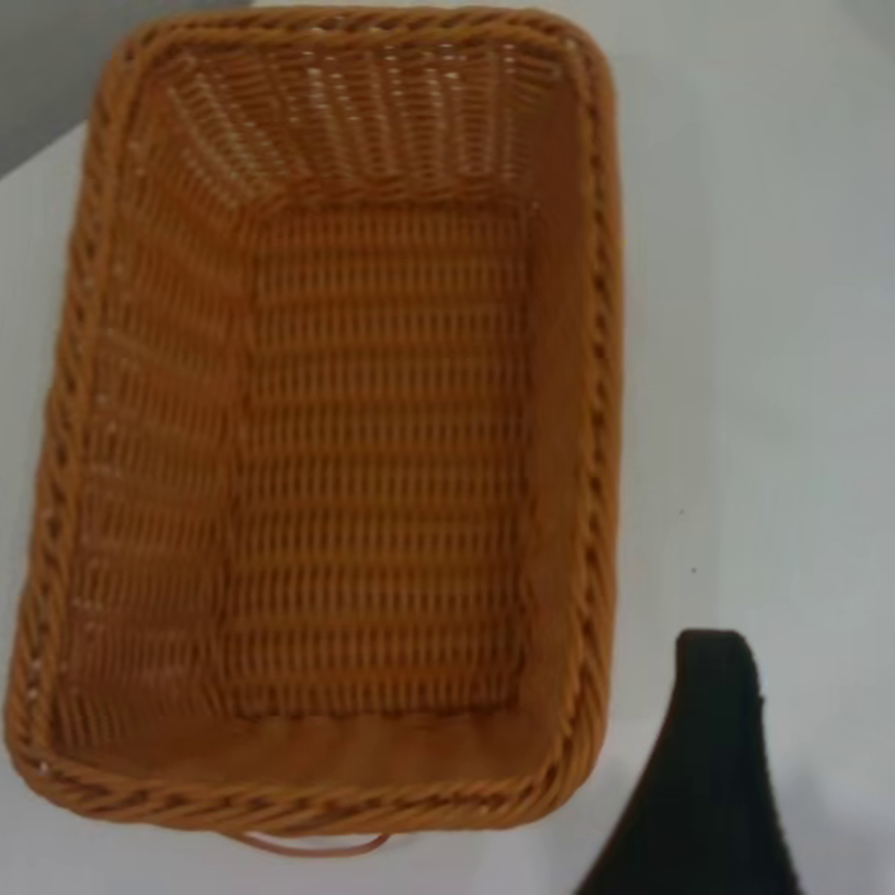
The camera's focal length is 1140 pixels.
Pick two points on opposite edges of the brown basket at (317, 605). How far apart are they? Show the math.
True size ≈ 20.5 cm
Edges: (48, 410), (618, 430)
Size in the image = √((618 - 48)² + (430 - 410)²) = 570 px
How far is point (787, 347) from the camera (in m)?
0.489
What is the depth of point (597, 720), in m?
0.366
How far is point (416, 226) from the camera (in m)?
0.527
